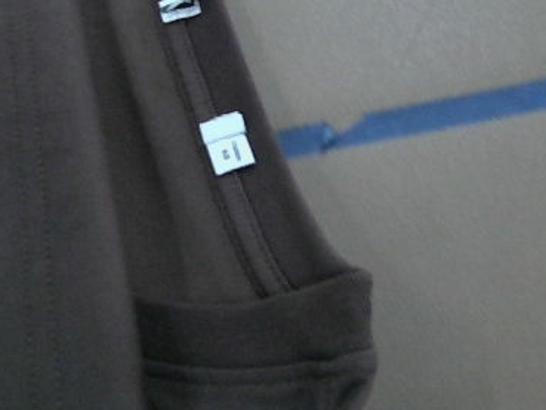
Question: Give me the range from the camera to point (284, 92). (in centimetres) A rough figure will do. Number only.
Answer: 22

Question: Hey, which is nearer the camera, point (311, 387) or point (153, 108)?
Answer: point (311, 387)

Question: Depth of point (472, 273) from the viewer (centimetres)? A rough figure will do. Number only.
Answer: 20

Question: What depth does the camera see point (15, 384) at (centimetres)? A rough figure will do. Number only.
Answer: 17

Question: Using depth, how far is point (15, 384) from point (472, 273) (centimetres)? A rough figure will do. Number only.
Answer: 13

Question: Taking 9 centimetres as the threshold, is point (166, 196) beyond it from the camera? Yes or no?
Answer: yes

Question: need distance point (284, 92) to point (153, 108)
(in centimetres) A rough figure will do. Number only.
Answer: 4

